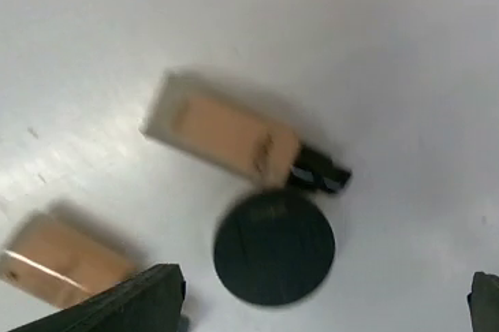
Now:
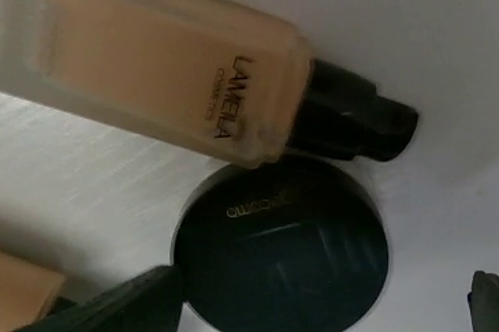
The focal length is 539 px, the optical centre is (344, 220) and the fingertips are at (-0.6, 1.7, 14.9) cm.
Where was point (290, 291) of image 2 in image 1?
[279, 267]
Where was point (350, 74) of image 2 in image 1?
[318, 152]
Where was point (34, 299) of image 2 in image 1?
[118, 270]
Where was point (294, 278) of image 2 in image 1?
[282, 258]
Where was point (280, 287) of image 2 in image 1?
[274, 264]
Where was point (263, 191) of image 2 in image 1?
[270, 207]
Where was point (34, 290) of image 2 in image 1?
[117, 265]
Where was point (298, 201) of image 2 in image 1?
[288, 212]
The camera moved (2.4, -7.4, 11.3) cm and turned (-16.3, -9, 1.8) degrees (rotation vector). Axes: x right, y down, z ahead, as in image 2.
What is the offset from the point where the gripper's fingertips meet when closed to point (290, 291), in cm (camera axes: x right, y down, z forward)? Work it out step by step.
In image 1: (279, 267)
Lens distortion: small
With the camera's turn undone = (279, 267) rotated by (16.3, 9, -1.8) degrees = (363, 113)
Shift in y = 113 - 291 = -178 px
Pixels from centre = 113 - 220 = -107 px
Depth = (focal length × move down - pixels from centre × move ahead) / shift = (539 × (-7.4) - (-107) × 11.3) / (-178) = (-3988.6 - (-1209.1)) / (-178) = -2779.5 / (-178) = 15.6 cm
Right of the camera = (x - centre x) × depth / focal length = (290 - 344) × 15.6 / 539 = -1.6 cm
Down from the camera = (y - centre y) × depth / focal length = (291 - 220) × 15.6 / 539 = 2.1 cm
Offset = (right, down, depth) - fingertips = (-1.6, 2.1, 15.6) - (-0.6, 1.7, 14.9) = (-1.0, 0.4, 0.7) cm
Would closing now pinch that exact spot? yes
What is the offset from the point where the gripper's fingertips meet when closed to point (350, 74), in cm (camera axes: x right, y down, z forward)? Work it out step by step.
In image 1: (318, 152)
Lens distortion: small
With the camera's turn undone = (318, 152) rotated by (16.3, 9, -1.8) degrees = (400, -16)
Shift in y = -16 - 74 = -90 px
Pixels from centre = -16 - 220 = -236 px
Depth = (focal length × move down - pixels from centre × move ahead) / shift = (539 × (-7.4) - (-236) × 11.3) / (-90) = (-3988.6 - (-2666.8)) / (-90) = -1321.8 / (-90) = 14.7 cm
Right of the camera = (x - centre x) × depth / focal length = (350 - 344) × 14.7 / 539 = 0.2 cm
Down from the camera = (y - centre y) × depth / focal length = (74 - 220) × 14.7 / 539 = -4.0 cm
Offset = (right, down, depth) - fingertips = (0.2, -4.0, 14.7) - (-0.6, 1.7, 14.9) = (0.8, -5.7, -0.2) cm
Would closing now pinch that exact spot? no
